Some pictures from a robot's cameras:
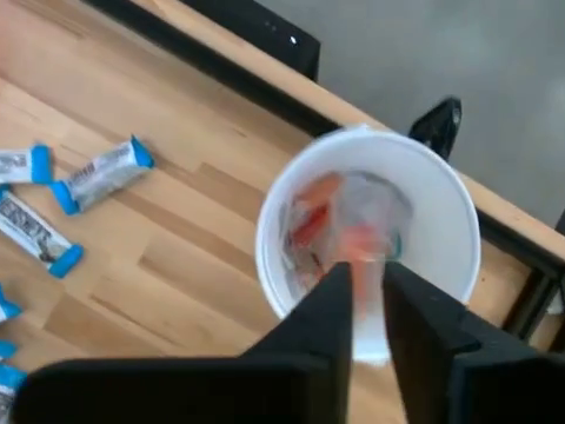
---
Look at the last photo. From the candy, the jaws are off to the right as seen in the photo.
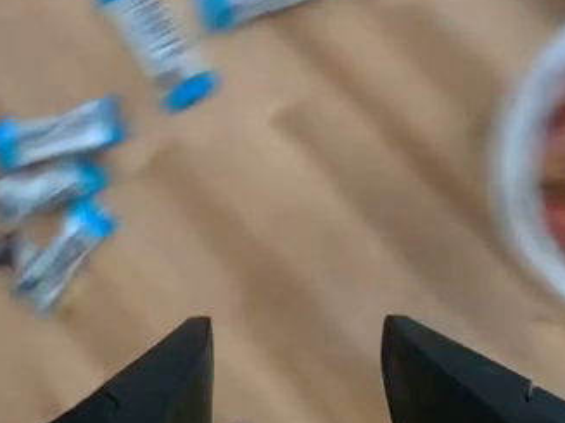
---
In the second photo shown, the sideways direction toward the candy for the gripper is left.
